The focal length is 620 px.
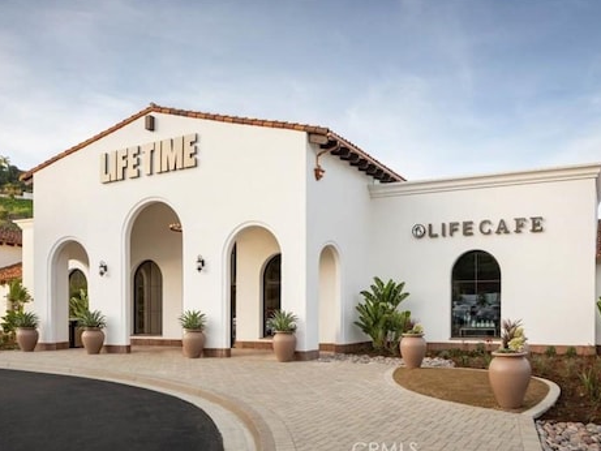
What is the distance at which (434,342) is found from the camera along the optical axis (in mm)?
18929

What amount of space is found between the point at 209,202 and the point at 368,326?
19.3 feet

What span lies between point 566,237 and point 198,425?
1270 cm

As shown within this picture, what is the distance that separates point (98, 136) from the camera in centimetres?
2021

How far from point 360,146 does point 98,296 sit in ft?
31.4

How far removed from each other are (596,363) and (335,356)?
21.0 feet

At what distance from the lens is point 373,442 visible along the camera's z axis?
293 inches

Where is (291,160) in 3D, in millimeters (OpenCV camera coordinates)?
(-252, -1743, 16691)

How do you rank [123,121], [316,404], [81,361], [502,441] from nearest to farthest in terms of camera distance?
[502,441] < [316,404] < [81,361] < [123,121]

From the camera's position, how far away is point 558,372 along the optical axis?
43.2 feet

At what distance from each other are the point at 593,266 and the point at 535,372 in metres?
5.40

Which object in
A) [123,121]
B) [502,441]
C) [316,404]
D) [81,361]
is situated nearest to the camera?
[502,441]

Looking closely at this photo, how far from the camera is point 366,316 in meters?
18.2

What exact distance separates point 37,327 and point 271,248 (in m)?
8.53

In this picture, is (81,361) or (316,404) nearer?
(316,404)

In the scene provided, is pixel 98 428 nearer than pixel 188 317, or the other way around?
pixel 98 428

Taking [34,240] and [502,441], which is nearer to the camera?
[502,441]

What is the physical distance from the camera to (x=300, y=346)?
1630 centimetres

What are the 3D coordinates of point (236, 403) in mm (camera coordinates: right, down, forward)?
(-1056, 2935, 10134)

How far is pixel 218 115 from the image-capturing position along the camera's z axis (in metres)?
17.8

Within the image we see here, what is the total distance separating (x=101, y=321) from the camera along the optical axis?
63.2ft

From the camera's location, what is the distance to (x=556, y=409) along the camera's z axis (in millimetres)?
9817

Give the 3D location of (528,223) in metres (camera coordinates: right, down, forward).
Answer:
(6.50, -0.06, 18.07)
